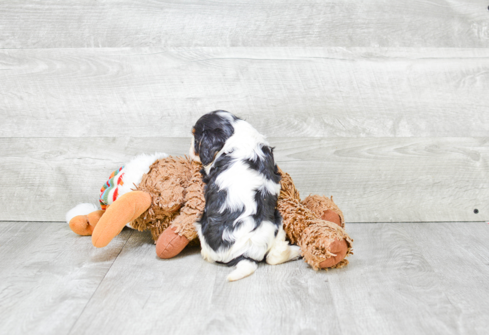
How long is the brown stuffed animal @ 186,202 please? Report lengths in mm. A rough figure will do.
About 426 mm

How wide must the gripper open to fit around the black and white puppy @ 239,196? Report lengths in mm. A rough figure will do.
About 108 mm

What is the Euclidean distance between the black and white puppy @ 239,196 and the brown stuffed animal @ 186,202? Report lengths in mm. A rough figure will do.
About 112 mm

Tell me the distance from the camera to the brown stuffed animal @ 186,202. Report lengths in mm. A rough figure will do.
About 918 mm

